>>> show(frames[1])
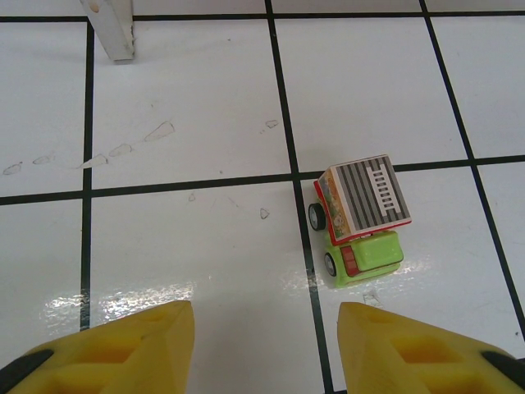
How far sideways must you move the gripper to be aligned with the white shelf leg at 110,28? left by 7 centimetres
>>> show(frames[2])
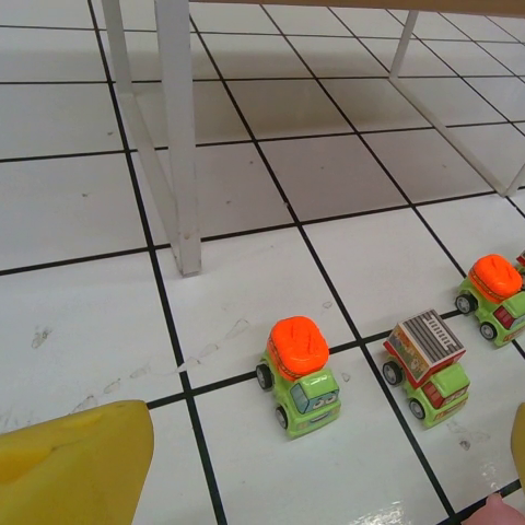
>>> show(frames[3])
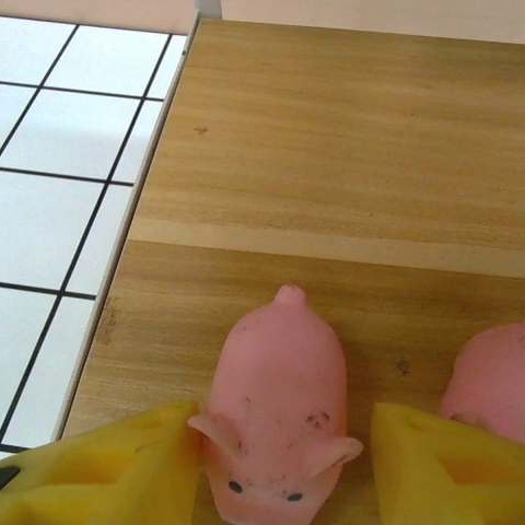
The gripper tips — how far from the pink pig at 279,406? 1 centimetre
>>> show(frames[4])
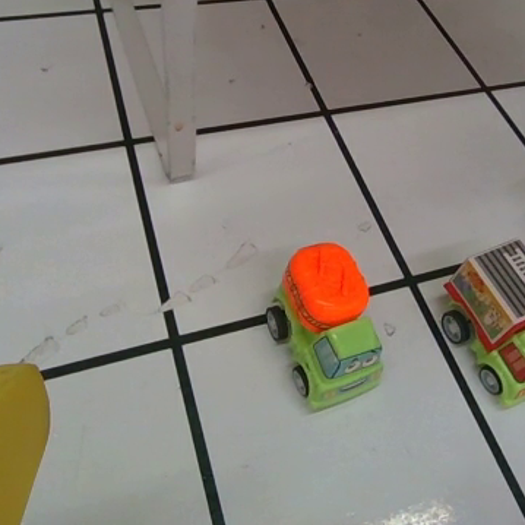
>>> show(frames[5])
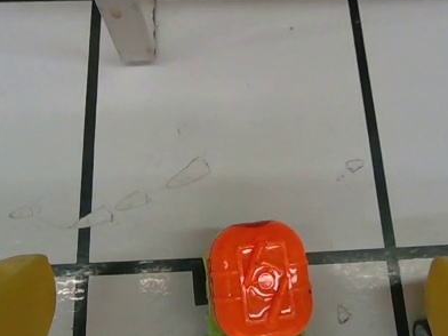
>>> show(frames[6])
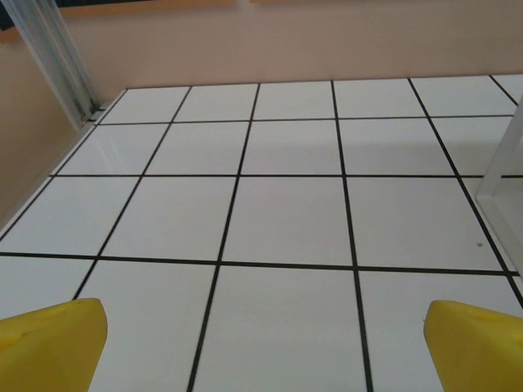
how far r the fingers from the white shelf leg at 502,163 24 centimetres
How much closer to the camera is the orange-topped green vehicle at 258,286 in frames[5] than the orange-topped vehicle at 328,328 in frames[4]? 8 centimetres
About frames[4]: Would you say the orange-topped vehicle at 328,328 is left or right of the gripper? right
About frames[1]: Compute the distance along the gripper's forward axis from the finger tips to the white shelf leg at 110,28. 10 centimetres
